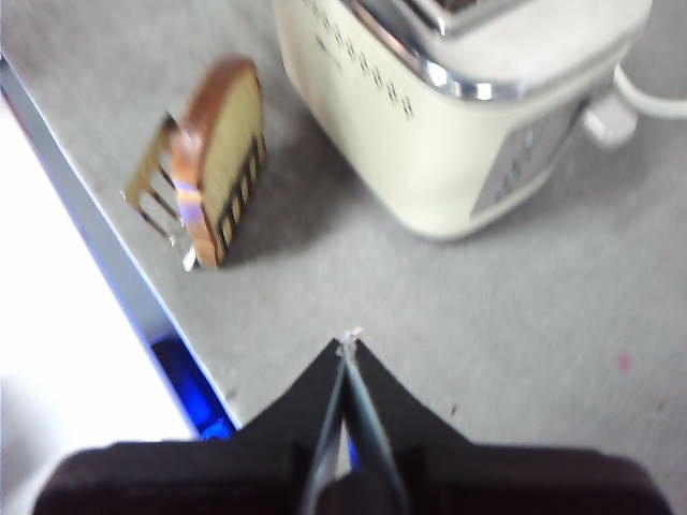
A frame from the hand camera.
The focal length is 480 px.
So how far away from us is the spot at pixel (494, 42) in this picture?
~24.5 centimetres
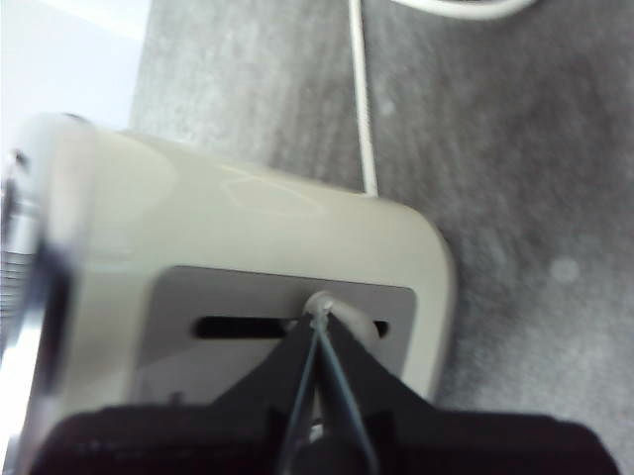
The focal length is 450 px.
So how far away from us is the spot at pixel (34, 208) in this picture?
~11.2 centimetres
